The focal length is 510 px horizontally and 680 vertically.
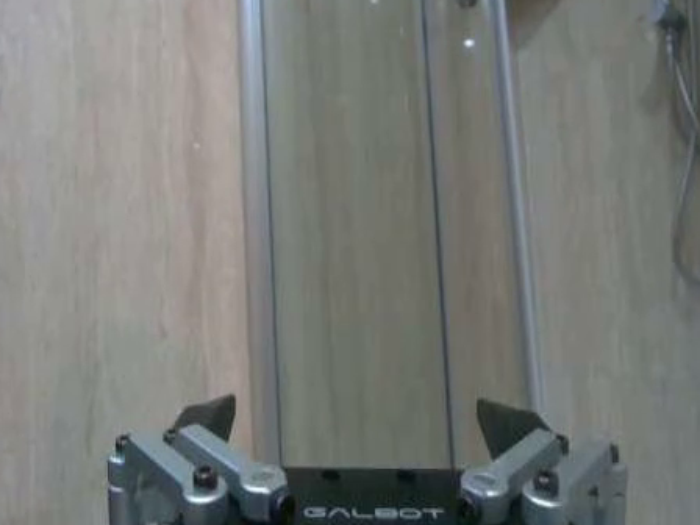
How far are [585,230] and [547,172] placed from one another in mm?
139

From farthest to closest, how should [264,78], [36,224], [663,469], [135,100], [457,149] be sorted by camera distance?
[663,469]
[264,78]
[135,100]
[36,224]
[457,149]

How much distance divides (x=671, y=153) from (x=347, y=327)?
820 mm

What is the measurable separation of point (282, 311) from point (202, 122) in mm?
245

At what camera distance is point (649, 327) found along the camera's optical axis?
3.634ft

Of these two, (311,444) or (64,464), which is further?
(311,444)

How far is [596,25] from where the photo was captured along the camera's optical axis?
1183mm

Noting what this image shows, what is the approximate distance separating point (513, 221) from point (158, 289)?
47.3cm

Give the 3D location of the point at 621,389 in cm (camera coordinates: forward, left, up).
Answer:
(114.7, -59.3, -20.9)

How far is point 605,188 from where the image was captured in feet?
3.833

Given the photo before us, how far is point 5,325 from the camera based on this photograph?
1.947 ft

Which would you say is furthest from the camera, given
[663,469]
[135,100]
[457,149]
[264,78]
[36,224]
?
[663,469]

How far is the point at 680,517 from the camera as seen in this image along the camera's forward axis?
1069 millimetres

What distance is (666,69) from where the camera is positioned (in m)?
1.081

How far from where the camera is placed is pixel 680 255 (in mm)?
1069

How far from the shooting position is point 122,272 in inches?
26.64

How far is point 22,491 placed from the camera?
59.4cm

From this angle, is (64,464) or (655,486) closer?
(64,464)

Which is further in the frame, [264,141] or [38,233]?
[264,141]

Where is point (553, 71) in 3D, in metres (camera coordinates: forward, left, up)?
(1.255, -0.496, 0.351)

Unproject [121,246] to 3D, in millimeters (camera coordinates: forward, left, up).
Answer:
(677, 309, 17)

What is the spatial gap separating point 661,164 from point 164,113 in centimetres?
99.1

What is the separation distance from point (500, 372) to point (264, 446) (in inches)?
15.17
